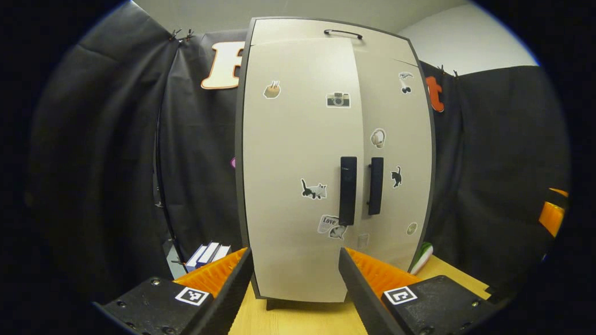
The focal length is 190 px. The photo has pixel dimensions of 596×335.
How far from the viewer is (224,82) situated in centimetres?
65.7

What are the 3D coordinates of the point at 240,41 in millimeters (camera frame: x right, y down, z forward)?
(-265, -675, 636)

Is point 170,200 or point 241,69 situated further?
point 170,200

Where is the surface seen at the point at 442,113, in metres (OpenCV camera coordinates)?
(0.814, -0.351, 0.748)

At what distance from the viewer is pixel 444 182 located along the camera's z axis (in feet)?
2.586

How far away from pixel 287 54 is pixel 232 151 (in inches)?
19.45

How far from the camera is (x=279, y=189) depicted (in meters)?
0.362

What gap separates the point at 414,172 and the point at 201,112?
32.01 inches

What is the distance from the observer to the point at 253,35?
369 mm

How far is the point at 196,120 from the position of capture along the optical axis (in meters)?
0.674

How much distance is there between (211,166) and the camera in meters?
0.706

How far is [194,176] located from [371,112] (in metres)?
0.711

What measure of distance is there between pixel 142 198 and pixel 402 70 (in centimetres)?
101.0

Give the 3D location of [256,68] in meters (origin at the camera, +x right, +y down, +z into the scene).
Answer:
(-0.093, -0.258, 0.356)

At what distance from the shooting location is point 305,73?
1.057 ft

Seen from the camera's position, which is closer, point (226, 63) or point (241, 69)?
point (241, 69)

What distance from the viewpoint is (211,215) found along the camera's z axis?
0.725 m

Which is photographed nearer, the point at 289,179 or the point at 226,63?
the point at 289,179

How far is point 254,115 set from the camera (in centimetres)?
36.4

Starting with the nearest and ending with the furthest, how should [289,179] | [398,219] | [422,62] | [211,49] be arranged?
[289,179], [398,219], [211,49], [422,62]

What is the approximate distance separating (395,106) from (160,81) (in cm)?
88.9

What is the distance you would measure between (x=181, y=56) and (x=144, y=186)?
2.339 feet

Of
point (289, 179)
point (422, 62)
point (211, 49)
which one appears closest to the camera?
point (289, 179)
